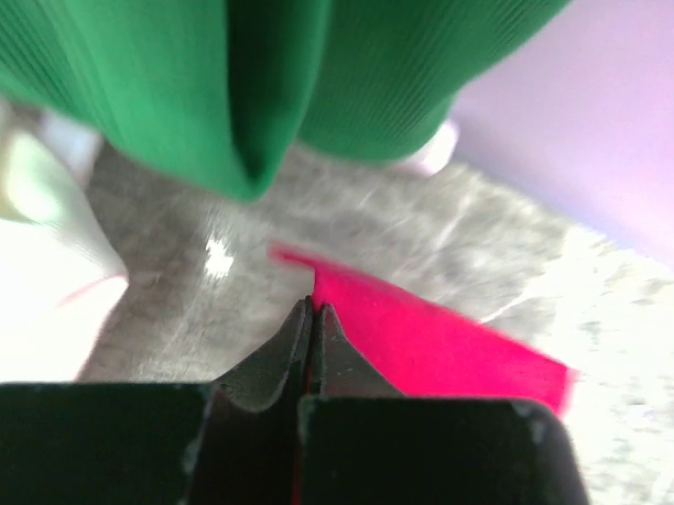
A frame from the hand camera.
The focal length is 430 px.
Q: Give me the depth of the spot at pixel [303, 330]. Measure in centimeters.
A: 11.3 centimeters
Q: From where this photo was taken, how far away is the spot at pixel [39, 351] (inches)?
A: 3.8 inches
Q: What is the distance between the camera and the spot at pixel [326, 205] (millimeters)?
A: 225 millimeters
